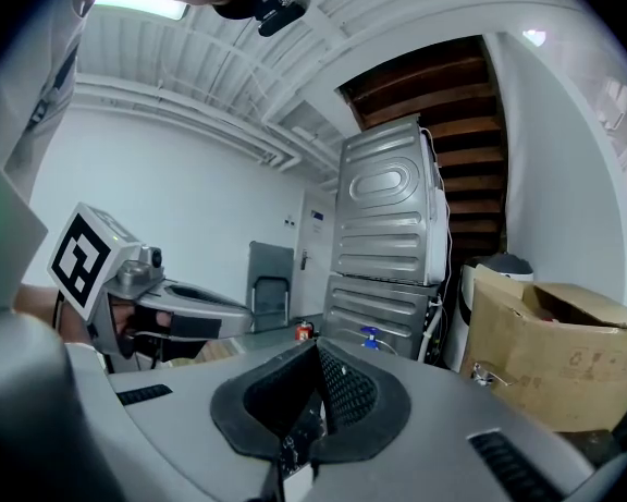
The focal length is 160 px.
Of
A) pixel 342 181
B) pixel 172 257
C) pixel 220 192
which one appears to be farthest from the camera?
pixel 220 192

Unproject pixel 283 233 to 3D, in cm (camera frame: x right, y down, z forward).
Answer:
(-42.4, -24.9, 230.4)

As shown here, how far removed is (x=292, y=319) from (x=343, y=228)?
1.981 meters

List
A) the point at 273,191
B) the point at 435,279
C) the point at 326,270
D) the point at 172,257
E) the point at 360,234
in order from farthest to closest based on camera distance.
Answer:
the point at 326,270 > the point at 273,191 > the point at 172,257 > the point at 360,234 > the point at 435,279

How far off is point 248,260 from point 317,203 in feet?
5.187

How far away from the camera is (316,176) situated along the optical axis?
2690 millimetres

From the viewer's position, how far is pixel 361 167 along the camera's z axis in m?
0.800

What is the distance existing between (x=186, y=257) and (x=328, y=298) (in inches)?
59.43

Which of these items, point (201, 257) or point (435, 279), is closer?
point (435, 279)

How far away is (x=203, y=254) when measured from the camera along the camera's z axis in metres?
1.557

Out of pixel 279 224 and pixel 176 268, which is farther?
pixel 279 224

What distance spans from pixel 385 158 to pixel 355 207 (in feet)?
0.941

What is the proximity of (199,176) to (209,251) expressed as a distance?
0.826 metres

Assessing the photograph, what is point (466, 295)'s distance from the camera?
2.814 ft

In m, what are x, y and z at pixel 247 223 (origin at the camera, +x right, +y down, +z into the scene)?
(-0.805, -0.338, 1.925)

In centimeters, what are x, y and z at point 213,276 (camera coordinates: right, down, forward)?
(-109.6, 26.6, 163.2)

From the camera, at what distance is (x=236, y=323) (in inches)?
5.17

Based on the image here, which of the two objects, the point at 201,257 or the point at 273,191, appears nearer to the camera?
the point at 201,257

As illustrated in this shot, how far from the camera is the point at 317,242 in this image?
2786 millimetres

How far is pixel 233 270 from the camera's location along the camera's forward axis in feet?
5.880

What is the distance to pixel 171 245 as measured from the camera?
133.2 cm

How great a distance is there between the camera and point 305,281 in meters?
2.604

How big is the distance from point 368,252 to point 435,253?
0.932 feet
